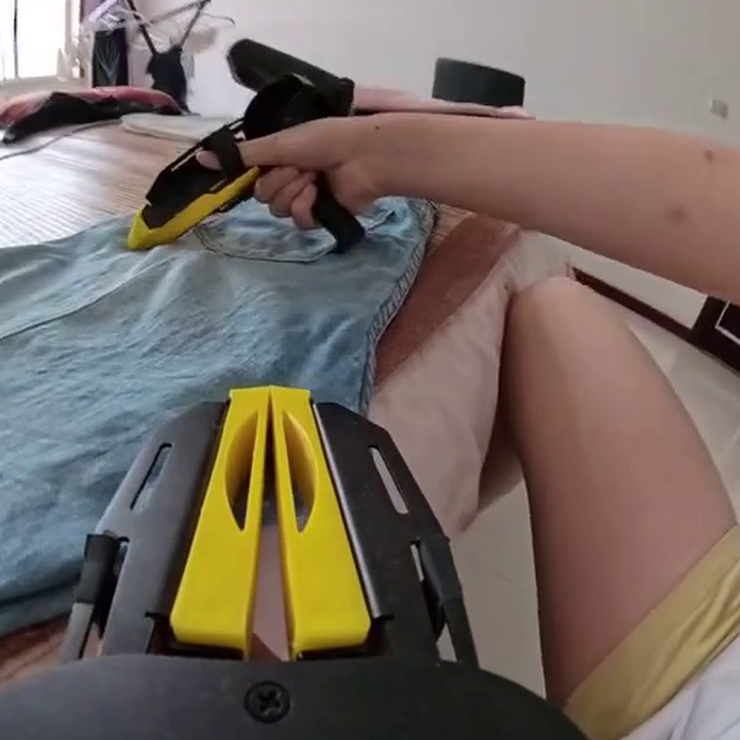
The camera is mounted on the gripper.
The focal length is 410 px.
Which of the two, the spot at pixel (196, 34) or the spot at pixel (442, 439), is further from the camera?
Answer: The more distant is the spot at pixel (196, 34).
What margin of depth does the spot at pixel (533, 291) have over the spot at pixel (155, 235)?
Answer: About 210 millimeters.
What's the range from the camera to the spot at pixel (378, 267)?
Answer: The camera is 544 millimeters from the spot at pixel (378, 267).
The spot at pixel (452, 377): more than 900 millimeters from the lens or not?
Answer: Nope
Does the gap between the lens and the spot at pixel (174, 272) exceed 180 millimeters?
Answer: Yep
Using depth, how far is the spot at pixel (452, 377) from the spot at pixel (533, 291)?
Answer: My estimate is 281 millimeters.
